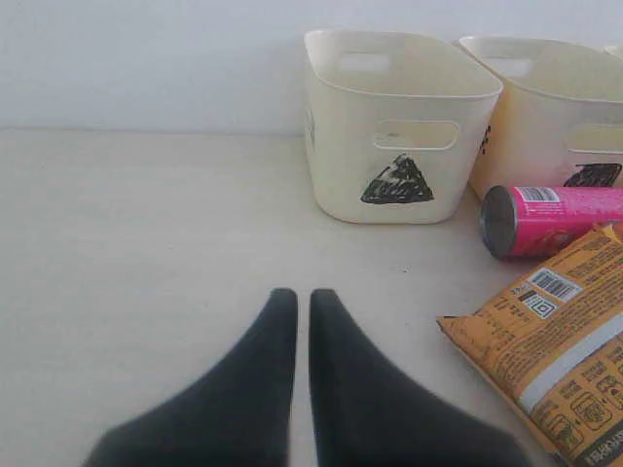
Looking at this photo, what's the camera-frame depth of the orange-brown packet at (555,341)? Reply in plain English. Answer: The z-distance from the camera to the orange-brown packet at (555,341) is 27.8 cm.
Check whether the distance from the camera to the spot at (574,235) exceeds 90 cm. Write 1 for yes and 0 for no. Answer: 0
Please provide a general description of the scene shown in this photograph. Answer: The photograph shows a pale, flat surface with a row of open bins standing towards the back right. A cylindrical container lies on its side in front of the bins, and a packet rests nearer to the camera at the right edge. Two dark gripper fingers extend into view from the bottom, and the left part of the surface is empty.
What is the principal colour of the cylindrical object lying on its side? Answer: The cylindrical object is predominantly pink.
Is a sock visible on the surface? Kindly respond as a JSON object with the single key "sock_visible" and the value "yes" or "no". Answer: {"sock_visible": "no"}
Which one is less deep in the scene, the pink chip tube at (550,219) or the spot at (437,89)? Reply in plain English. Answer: Between the pink chip tube at (550,219) and the spot at (437,89), the one that comes first in depth is the pink chip tube at (550,219).
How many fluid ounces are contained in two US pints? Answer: 32 US fluid ounces
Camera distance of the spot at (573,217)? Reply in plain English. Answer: In this image, the depth of the spot at (573,217) is roughly 42.6 cm.
